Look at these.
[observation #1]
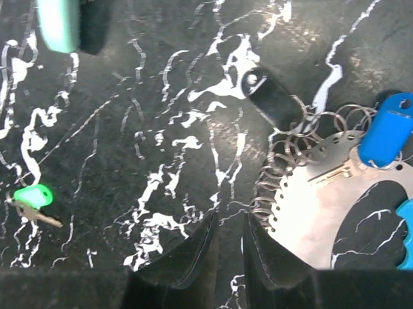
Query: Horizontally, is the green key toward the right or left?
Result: left
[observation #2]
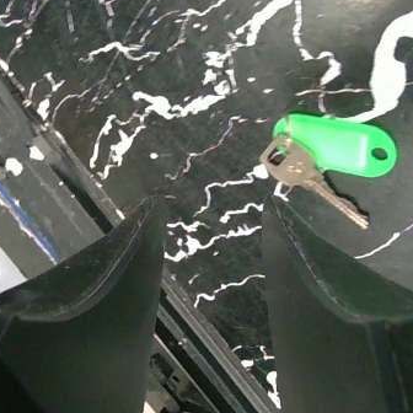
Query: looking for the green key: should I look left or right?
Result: right
